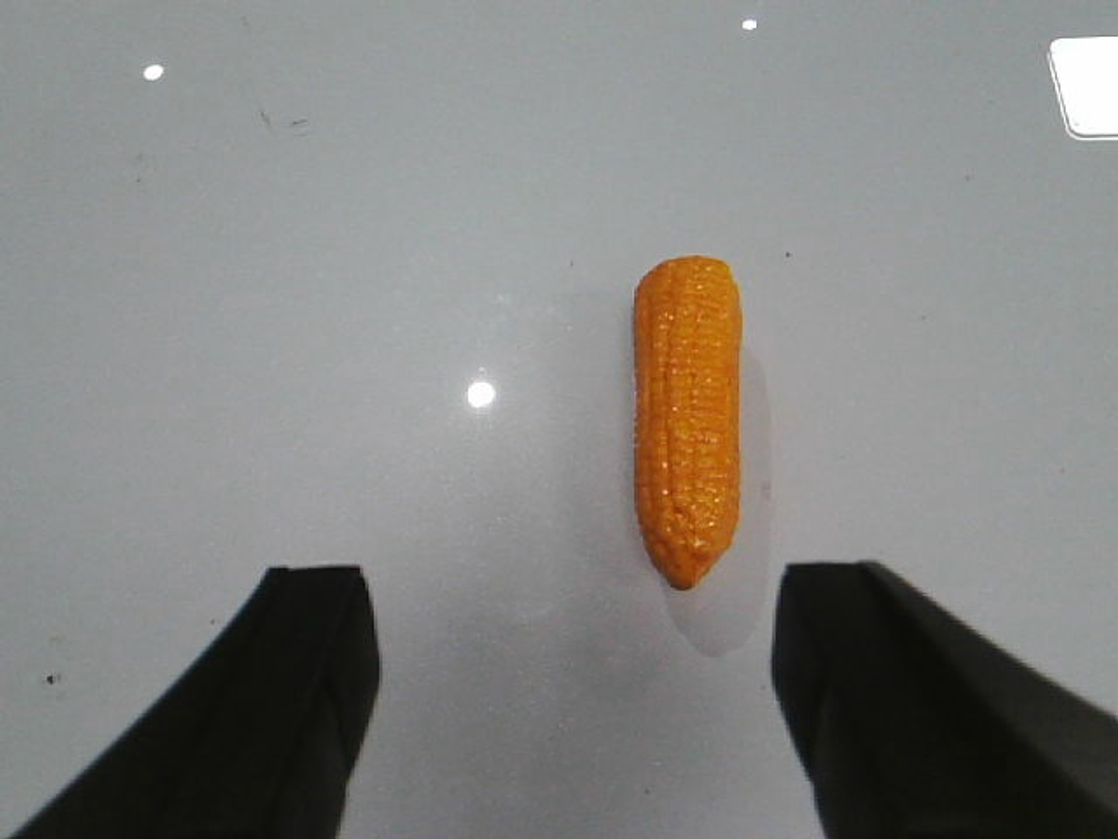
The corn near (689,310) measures 3.7 cm across.
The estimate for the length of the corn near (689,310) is 13.1 cm.
